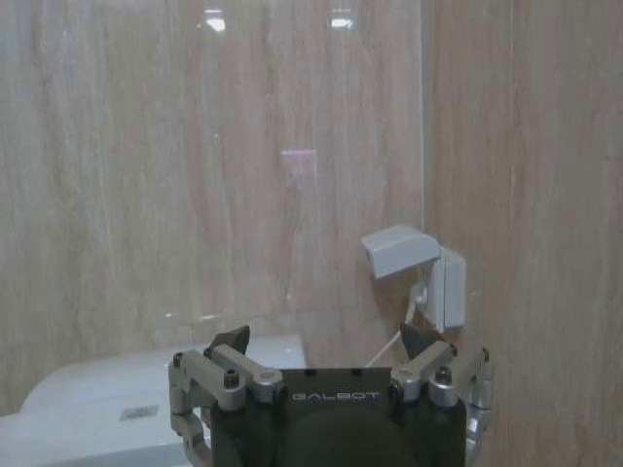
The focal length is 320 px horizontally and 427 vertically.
Operator: How far from the camera would you say the spot at (89, 42) is? (Unit: inches)
Robot: 21.9 inches
Operator: Do you think the spot at (606, 377) or the spot at (284, 88) is closer to the camera?
Robot: the spot at (606, 377)
Operator: Please report the distance between the lens and the spot at (139, 244). (Unit: inches)
Robot: 22.8 inches
Operator: Depth of the spot at (56, 144) from the viewer? (Unit: inches)
Robot: 21.9 inches
Operator: What's the straight distance from the spot at (139, 244) over to the spot at (284, 88)? (Unit: inches)
Robot: 13.6 inches
Operator: Depth-wise, the spot at (488, 252) or the spot at (321, 152): which comes first?
Robot: the spot at (488, 252)
Operator: What's the length of the vector from the spot at (89, 42) to the spot at (488, 252)? (Unit: inches)
Robot: 28.4 inches
